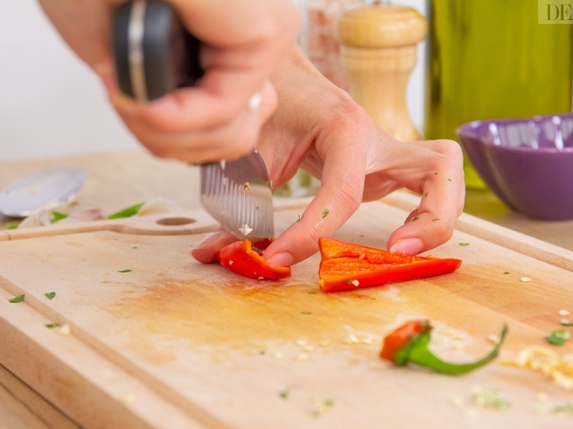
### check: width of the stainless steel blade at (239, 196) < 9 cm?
Yes

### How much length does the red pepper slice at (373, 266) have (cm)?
Approx. 7.0 cm

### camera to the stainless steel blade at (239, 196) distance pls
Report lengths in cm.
Approx. 87.9 cm

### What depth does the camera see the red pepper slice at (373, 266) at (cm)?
Approx. 85.5 cm

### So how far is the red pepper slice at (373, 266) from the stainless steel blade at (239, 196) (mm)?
Approx. 81 mm

